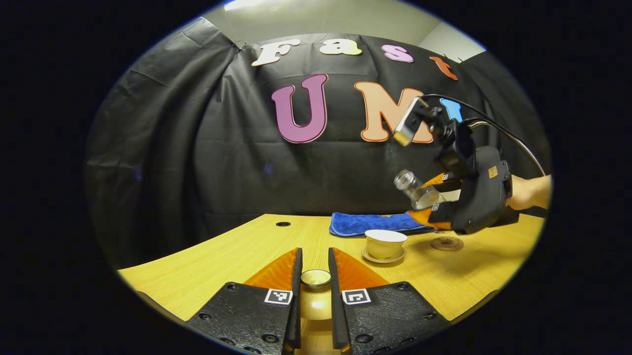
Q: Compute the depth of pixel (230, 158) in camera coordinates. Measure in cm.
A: 60.6
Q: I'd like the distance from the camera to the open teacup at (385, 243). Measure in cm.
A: 24.4
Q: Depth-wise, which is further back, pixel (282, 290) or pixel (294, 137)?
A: pixel (294, 137)
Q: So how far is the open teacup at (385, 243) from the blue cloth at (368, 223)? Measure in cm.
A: 16.6
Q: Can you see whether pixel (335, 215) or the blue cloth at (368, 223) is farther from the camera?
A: pixel (335, 215)
